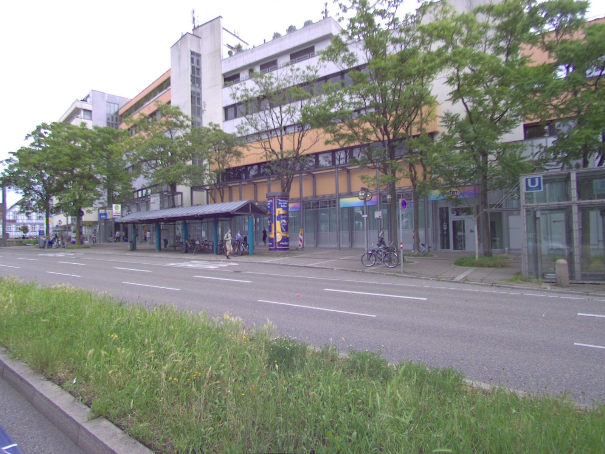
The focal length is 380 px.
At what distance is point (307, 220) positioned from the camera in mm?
34209

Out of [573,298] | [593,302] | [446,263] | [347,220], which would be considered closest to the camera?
[593,302]

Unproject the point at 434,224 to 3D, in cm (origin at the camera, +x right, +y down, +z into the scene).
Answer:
(964, -16, 2833)

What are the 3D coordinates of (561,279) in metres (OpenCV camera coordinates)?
(7.76, 1.52, 11.89)

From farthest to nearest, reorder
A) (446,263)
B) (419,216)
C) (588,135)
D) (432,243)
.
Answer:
(432,243)
(419,216)
(446,263)
(588,135)

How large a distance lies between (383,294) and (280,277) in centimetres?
558

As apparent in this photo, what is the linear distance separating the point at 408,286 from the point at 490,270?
5.49 m

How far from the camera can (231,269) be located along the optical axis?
1876 cm

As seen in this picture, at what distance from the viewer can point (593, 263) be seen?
1630 centimetres

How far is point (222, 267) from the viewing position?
20.2 meters

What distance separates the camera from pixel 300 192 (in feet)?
104

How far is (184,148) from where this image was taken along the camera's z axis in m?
33.9

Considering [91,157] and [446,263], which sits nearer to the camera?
[446,263]

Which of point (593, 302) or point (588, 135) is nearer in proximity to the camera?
point (593, 302)

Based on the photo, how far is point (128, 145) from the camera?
1280 inches

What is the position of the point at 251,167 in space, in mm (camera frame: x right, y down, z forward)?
(-5242, -5891, 38129)

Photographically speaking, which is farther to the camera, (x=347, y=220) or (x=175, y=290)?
(x=347, y=220)

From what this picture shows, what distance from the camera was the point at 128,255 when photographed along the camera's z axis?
28.6 metres

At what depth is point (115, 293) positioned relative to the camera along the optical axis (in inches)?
386

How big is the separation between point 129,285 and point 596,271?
1768 centimetres

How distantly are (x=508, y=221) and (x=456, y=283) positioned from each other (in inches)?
596

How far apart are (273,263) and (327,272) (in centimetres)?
485

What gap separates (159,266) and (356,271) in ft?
36.2
